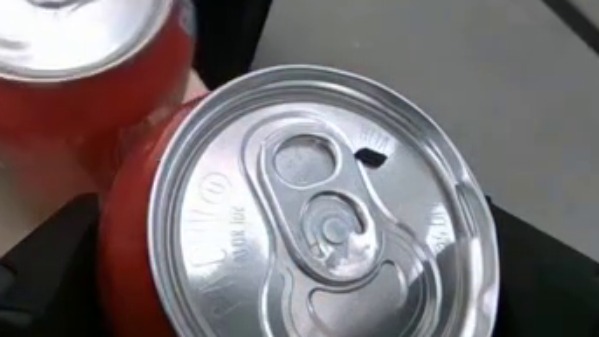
**Question:** Seen from the camera, which is farther off, pixel 227,199 or pixel 537,178?
**Answer:** Pixel 537,178

**Question:** From where this photo was taken, how far away is the red can at 306,231?
**Answer:** 0.083 m

**Question:** Which is further into the scene, pixel 486,88 or pixel 287,245?
**Answer:** Pixel 486,88

**Question:** distance camera pixel 489,117
**Answer:** 1.370 m

**Question:** Find the real distance, not the image one, between the red can at 306,231 and pixel 537,178.
**Answer:** 1.356 m

